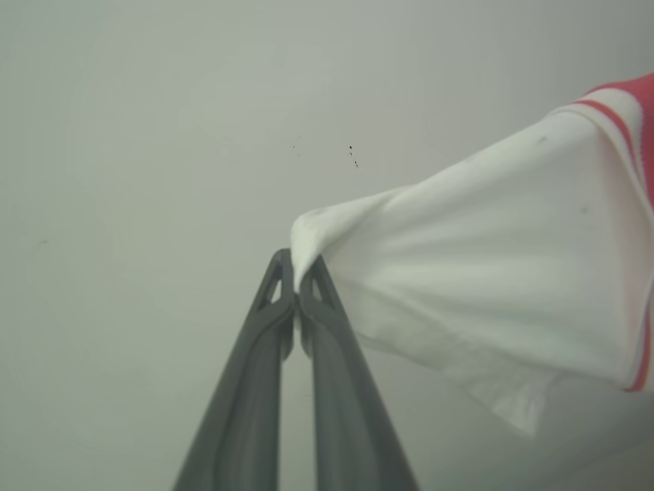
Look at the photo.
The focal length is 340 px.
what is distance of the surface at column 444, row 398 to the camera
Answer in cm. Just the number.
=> 56.6
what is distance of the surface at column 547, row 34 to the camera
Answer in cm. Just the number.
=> 49.2
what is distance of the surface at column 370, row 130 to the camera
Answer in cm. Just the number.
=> 51.2
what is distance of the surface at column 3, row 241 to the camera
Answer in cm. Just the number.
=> 49.3
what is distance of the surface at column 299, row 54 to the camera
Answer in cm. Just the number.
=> 48.3
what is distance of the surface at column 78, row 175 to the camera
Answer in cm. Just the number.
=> 48.7
